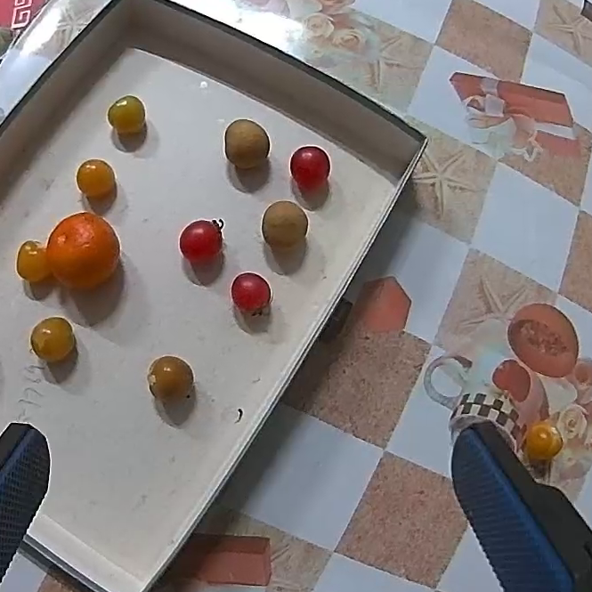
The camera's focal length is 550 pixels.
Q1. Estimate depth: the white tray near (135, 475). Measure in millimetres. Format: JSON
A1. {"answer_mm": 268}

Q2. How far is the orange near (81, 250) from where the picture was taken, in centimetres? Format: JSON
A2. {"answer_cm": 26.2}

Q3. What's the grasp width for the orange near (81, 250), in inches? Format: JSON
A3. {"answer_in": 1.5}

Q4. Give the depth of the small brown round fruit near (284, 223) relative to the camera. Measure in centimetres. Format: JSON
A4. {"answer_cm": 28.0}

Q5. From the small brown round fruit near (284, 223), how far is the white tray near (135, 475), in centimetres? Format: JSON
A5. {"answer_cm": 15.2}

